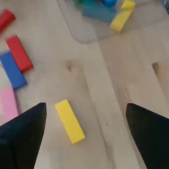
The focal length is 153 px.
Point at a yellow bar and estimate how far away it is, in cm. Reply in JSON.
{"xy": [70, 121], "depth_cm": 25.8}
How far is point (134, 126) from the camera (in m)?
0.095
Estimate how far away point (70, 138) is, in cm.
25.0
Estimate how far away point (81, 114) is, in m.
0.275
